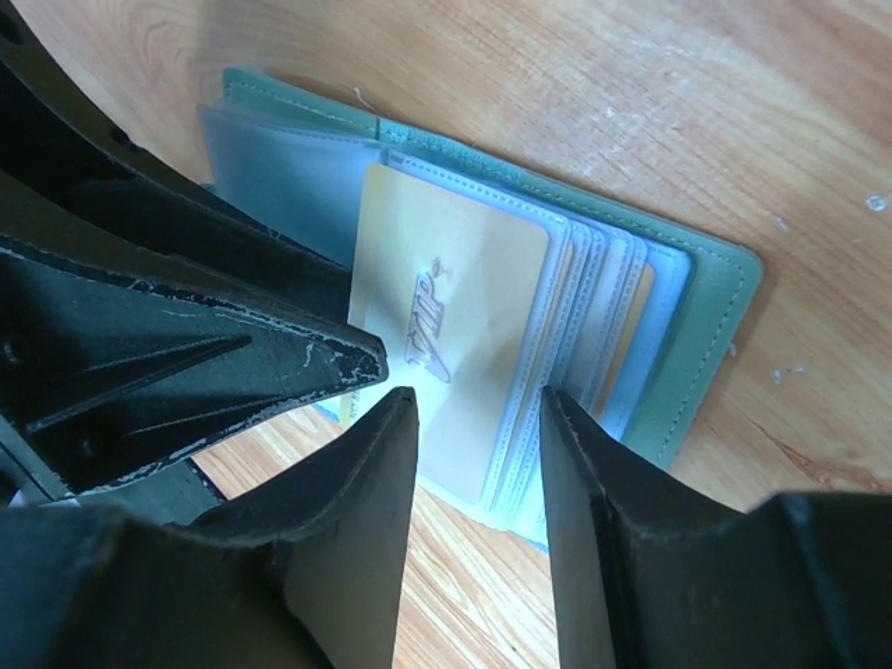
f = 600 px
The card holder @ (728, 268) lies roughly 7.1 cm from the fingertips.
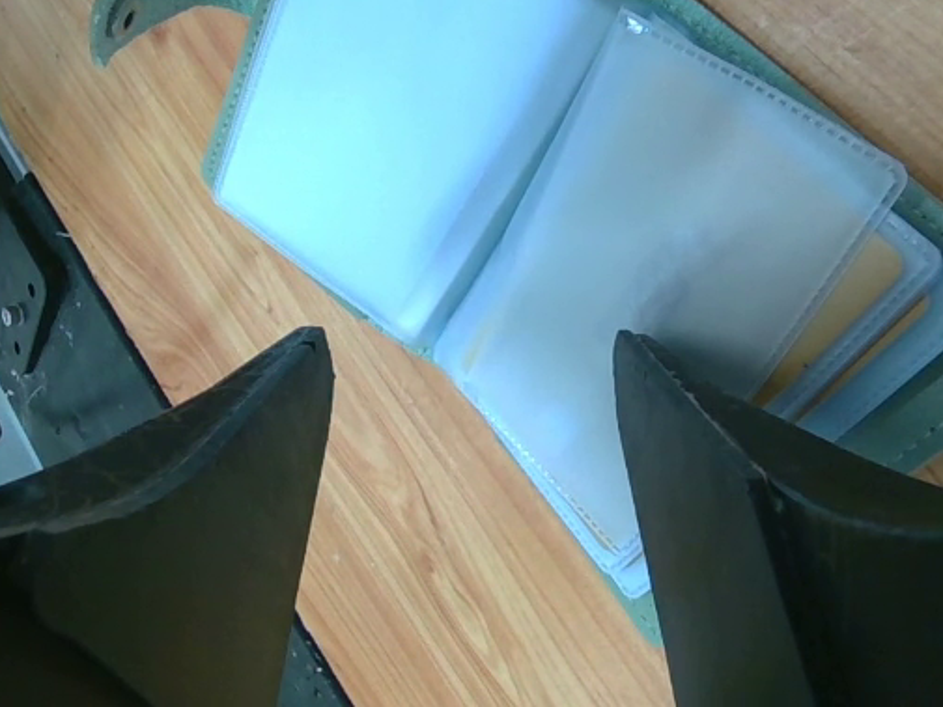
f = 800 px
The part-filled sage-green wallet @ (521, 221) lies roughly 2.8 cm from the fingertips.
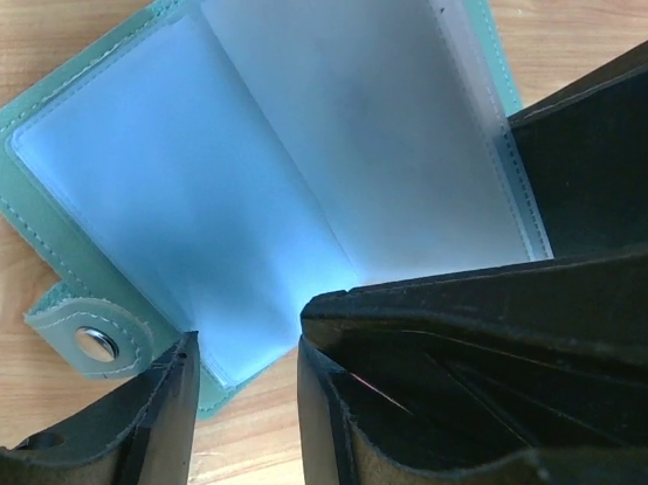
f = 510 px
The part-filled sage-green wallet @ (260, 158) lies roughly 5.4 cm from the fingertips.
